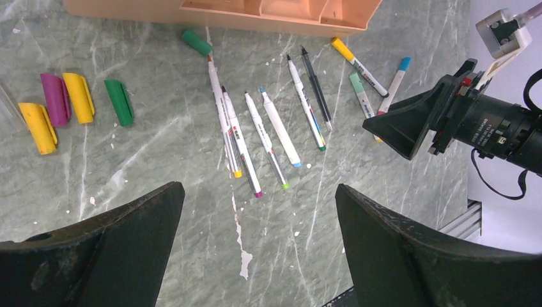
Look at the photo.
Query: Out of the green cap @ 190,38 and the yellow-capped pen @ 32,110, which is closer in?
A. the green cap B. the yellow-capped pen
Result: B.
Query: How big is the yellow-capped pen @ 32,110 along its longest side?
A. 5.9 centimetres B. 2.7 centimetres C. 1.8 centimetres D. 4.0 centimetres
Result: D.
